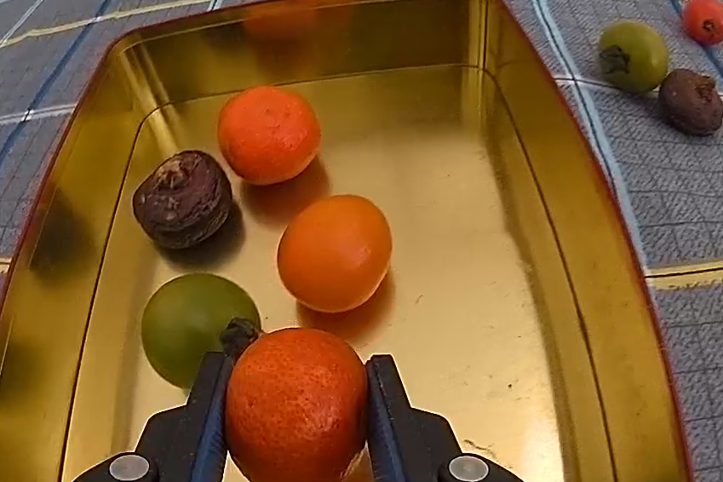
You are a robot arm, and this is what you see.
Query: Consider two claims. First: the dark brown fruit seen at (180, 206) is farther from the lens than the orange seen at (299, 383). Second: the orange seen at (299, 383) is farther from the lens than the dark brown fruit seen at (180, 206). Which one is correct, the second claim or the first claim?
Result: The first claim.
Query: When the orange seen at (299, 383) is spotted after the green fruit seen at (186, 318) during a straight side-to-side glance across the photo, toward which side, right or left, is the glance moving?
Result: Right.
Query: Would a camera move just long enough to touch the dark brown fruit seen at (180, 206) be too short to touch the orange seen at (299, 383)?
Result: No.
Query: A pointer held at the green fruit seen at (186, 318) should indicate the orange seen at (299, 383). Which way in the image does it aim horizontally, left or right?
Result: Right.
